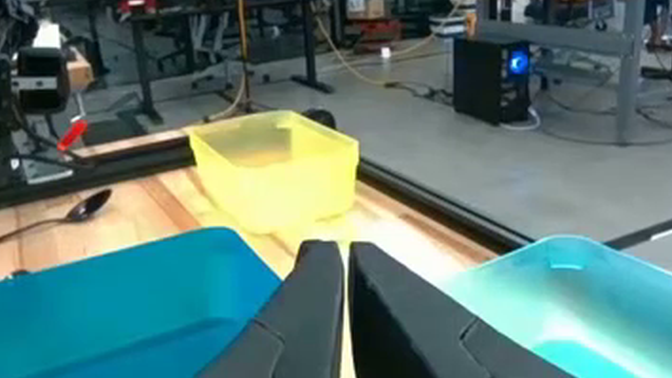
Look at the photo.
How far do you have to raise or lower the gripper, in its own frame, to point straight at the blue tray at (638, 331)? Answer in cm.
15.2 down
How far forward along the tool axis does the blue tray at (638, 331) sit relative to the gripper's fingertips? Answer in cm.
20.0
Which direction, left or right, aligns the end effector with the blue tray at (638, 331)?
right
